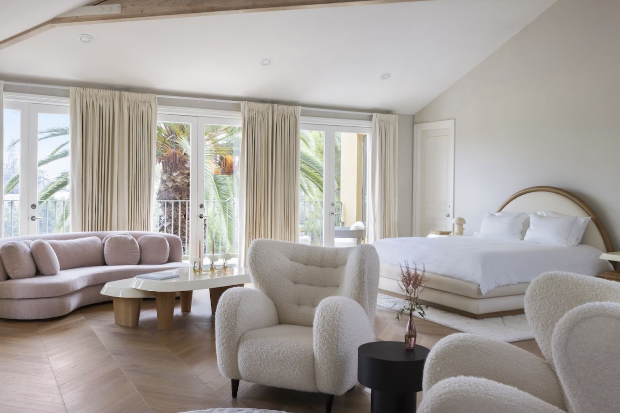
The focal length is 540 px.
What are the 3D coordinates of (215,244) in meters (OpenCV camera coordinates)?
(-1.30, 0.52, 7.36)

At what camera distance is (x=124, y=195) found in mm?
6259

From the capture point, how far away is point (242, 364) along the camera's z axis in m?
2.82

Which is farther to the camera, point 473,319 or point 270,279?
point 473,319

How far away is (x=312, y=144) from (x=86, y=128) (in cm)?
311

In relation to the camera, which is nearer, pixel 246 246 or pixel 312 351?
pixel 312 351

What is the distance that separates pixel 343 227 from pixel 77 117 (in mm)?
3962

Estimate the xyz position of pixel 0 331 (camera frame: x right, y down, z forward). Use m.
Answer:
(-2.41, 0.97, 4.18)

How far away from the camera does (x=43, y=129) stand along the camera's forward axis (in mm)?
6046

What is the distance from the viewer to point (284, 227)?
7339 mm

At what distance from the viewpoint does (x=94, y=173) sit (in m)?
6.07

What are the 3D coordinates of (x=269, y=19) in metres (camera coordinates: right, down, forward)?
(-0.42, -1.95, 5.60)

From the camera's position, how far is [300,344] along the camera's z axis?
2762 mm

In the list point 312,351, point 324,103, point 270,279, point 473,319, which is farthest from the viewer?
point 324,103

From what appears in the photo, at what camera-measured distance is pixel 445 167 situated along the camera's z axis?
7.88 m

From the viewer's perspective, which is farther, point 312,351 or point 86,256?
point 86,256

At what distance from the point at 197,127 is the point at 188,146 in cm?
27

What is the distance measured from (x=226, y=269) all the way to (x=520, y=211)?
12.6 ft

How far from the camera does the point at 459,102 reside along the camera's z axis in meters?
7.65

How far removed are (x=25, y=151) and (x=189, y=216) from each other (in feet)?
6.65

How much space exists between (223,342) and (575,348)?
2.02 meters

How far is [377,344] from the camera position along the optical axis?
2682mm

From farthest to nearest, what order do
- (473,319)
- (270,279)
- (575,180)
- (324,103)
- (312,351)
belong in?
(324,103) → (575,180) → (473,319) → (270,279) → (312,351)
